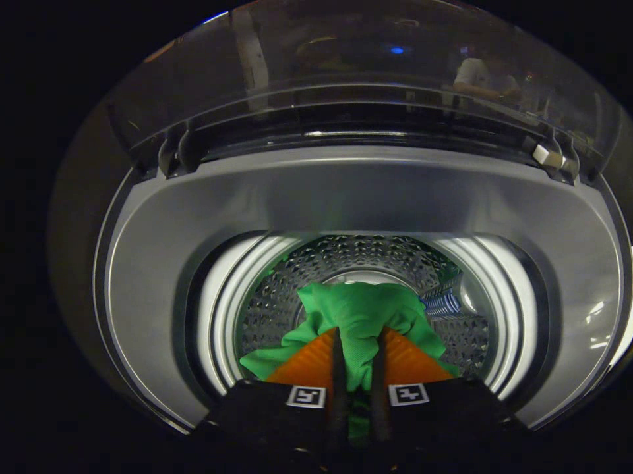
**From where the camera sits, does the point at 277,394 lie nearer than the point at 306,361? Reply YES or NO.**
YES.

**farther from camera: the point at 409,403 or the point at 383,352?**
The point at 383,352.

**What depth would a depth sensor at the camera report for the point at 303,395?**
About 0.056 m.

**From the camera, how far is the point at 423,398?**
About 0.044 m.

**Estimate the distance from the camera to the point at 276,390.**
About 0.059 m.

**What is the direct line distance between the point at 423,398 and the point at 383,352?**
About 0.045 m.

